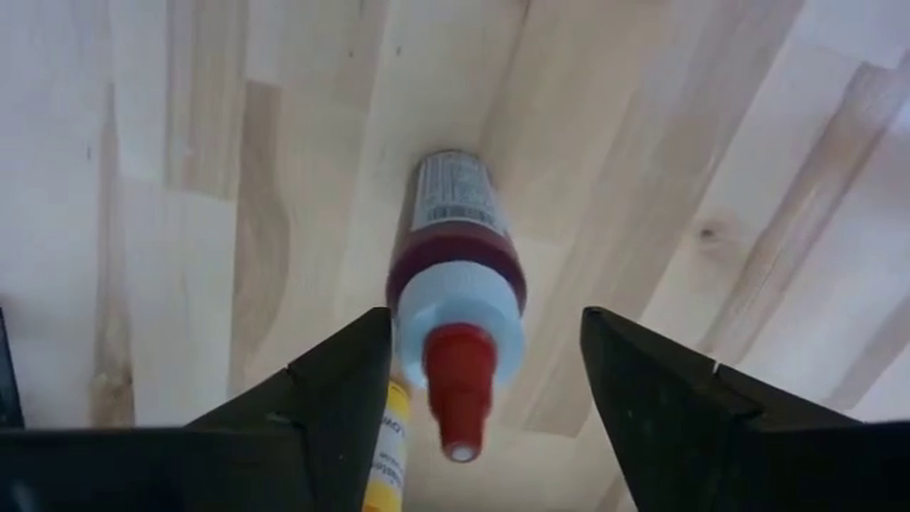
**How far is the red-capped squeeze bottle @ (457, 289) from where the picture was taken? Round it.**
roughly 9 cm

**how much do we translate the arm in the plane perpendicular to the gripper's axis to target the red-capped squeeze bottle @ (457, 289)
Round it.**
left by 1 cm / up by 2 cm

